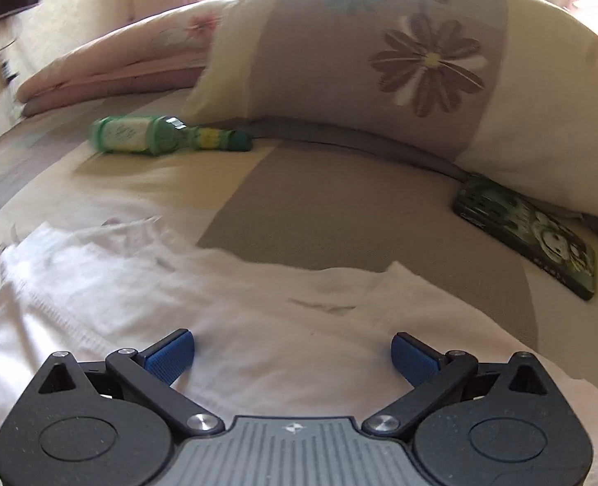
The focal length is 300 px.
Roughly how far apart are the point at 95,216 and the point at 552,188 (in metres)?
0.441

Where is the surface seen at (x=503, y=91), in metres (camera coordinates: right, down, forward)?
(0.183, -0.139, 0.205)

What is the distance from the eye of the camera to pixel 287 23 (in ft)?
0.858

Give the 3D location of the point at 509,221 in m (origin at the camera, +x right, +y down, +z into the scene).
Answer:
(0.180, -0.021, 0.218)

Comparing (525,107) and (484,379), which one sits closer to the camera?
(484,379)

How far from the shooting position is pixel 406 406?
61 mm

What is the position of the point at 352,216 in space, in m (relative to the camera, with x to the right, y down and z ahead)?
(0.040, -0.021, 0.230)

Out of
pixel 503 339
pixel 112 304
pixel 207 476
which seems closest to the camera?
pixel 207 476

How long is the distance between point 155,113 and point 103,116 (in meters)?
0.162

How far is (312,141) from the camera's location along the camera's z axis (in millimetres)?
326

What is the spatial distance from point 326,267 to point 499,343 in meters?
0.116

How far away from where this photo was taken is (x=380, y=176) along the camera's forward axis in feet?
0.903

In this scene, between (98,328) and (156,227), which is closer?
(98,328)

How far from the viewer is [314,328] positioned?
0.503ft

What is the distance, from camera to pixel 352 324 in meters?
0.153

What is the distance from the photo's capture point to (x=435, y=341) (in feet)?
0.468

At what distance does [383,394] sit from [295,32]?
31.9 centimetres

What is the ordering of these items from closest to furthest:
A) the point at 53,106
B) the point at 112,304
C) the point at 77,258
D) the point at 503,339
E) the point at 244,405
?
the point at 244,405, the point at 503,339, the point at 112,304, the point at 77,258, the point at 53,106

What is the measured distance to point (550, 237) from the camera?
207 millimetres

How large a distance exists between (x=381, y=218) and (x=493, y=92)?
0.163 metres

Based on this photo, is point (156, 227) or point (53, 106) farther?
point (53, 106)

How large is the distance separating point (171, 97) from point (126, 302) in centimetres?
52.7

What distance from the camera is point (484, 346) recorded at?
5.45 inches
